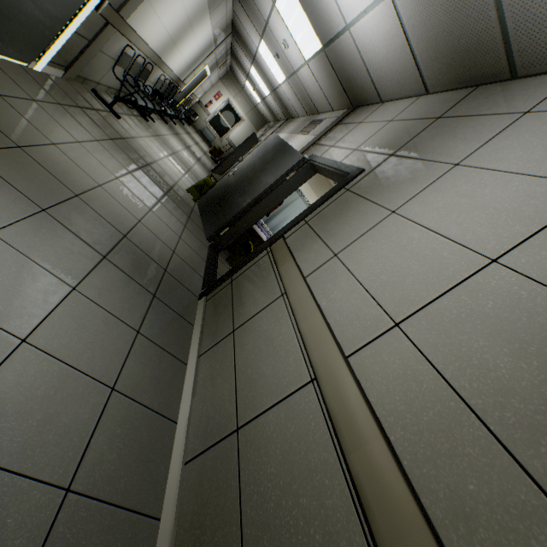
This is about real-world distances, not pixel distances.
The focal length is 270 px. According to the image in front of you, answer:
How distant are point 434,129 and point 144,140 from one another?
5.11m

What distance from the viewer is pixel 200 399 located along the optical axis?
183 centimetres

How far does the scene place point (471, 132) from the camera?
1958 mm

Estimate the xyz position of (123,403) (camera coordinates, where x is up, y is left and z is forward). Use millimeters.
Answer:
(-740, 852, 1553)

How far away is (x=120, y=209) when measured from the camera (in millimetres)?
2902

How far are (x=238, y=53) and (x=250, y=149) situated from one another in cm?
314

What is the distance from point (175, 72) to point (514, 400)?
9.64 metres

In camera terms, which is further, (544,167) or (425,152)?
(425,152)

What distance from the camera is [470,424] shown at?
0.86m

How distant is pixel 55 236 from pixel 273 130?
9761mm

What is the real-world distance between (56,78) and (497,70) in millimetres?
5057

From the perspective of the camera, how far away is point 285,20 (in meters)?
4.70

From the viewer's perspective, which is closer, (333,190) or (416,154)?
(416,154)

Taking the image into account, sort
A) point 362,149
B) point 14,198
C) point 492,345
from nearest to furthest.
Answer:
point 492,345 → point 14,198 → point 362,149

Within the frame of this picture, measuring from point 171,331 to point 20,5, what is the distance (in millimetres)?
3313

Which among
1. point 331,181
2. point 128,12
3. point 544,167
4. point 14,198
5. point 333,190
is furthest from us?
point 331,181

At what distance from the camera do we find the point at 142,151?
4773mm

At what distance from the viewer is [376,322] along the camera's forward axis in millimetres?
1350

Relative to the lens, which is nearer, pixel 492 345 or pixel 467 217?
pixel 492 345

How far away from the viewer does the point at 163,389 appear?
6.09 ft

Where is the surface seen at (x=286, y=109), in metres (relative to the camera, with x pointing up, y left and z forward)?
(5.36, -0.43, 8.96)

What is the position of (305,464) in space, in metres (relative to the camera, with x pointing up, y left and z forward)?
(-0.77, -0.13, 1.10)

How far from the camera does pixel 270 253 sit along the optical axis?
8.98 ft
